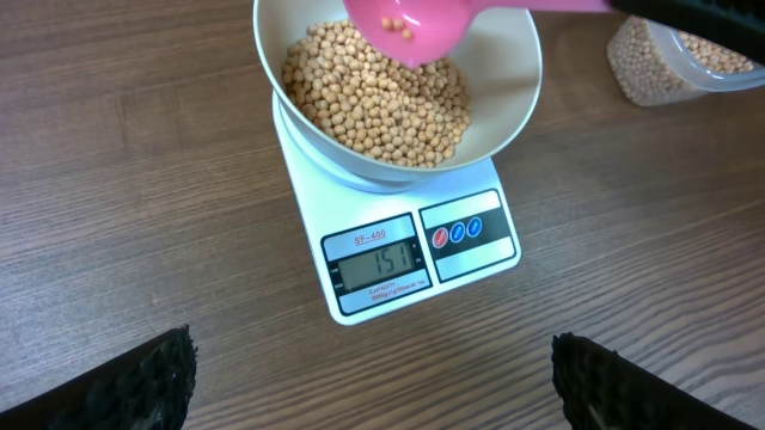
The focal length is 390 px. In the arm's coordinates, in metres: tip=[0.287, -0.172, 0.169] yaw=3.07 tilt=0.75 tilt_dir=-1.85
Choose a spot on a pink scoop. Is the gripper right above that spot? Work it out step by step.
Pink scoop: at (436, 18)
Where the gripper would land: (329, 334)
Error right in the picture ≈ 0.038 m
Error up in the picture ≈ 0.158 m
Picture right, in the arm's axes = (cos(yaw), sin(yaw)) = (cos(3.07), sin(3.07)) = (-0.997, 0.072)
Picture up, in the arm's axes = (-sin(yaw), cos(yaw)) = (-0.072, -0.997)
Move = error right · picture right + error up · picture up = 0.038 · (-0.997, 0.072) + 0.158 · (-0.072, -0.997) = (-0.049, -0.155) m
Goal = tip + move = (0.287, -0.172) + (-0.049, -0.155) = (0.238, -0.327) m
Distance to move = √((-0.049)² + (-0.155)²) = 0.163 m
Lined up (within 0.02 m)? 0.163 ≥ 0.02, so no
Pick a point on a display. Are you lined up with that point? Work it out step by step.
Display: at (378, 264)
Where the gripper would land: (329, 334)
Error right in the picture ≈ 0.030 m
Error up in the picture ≈ 0.047 m
Picture right, in the arm's axes = (cos(yaw), sin(yaw)) = (cos(3.07), sin(3.07)) = (-0.997, 0.072)
Picture up, in the arm's axes = (-sin(yaw), cos(yaw)) = (-0.072, -0.997)
Move = error right · picture right + error up · picture up = 0.030 · (-0.997, 0.072) + 0.047 · (-0.072, -0.997) = (-0.033, -0.045) m
Goal = tip + move = (0.287, -0.172) + (-0.033, -0.045) = (0.254, -0.217) m
Distance to move = √((-0.033)² + (-0.045)²) = 0.056 m
Lined up (within 0.02 m)? 0.056 ≥ 0.02, so no
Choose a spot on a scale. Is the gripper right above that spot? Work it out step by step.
Scale: at (410, 239)
Where the gripper would land: (329, 334)
Error right in the picture ≈ 0.052 m
Error up in the picture ≈ 0.066 m
Picture right, in the arm's axes = (cos(yaw), sin(yaw)) = (cos(3.07), sin(3.07)) = (-0.997, 0.072)
Picture up, in the arm's axes = (-sin(yaw), cos(yaw)) = (-0.072, -0.997)
Move = error right · picture right + error up · picture up = 0.052 · (-0.997, 0.072) + 0.066 · (-0.072, -0.997) = (-0.057, -0.062) m
Goal = tip + move = (0.287, -0.172) + (-0.057, -0.062) = (0.230, -0.234) m
Distance to move = √((-0.057)² + (-0.062)²) = 0.084 m
Lined up (within 0.02 m)? 0.084 ≥ 0.02, so no
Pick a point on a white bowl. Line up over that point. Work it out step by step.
White bowl: at (497, 53)
Where the gripper would land: (329, 334)
Error right in the picture ≈ 0.099 m
Error up in the picture ≈ 0.186 m
Picture right, in the arm's axes = (cos(yaw), sin(yaw)) = (cos(3.07), sin(3.07)) = (-0.997, 0.072)
Picture up, in the arm's axes = (-sin(yaw), cos(yaw)) = (-0.072, -0.997)
Move = error right · picture right + error up · picture up = 0.099 · (-0.997, 0.072) + 0.186 · (-0.072, -0.997) = (-0.112, -0.178) m
Goal = tip + move = (0.287, -0.172) + (-0.112, -0.178) = (0.175, -0.350) m
Distance to move = √((-0.112)² + (-0.178)²) = 0.210 m
Already lined up (within 0.02 m)? 0.210 ≥ 0.02, so no
